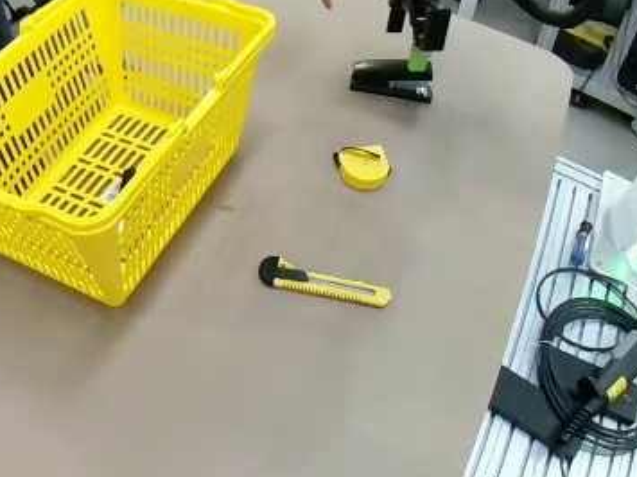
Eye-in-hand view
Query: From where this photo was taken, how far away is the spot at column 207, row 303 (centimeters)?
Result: 67.7
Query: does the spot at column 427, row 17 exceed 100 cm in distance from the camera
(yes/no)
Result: No
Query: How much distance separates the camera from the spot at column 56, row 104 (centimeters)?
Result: 72.8
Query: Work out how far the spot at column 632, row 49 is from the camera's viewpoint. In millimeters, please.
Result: 2270
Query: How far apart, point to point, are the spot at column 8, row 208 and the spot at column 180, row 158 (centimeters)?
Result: 17.6
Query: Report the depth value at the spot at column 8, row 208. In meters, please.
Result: 0.509
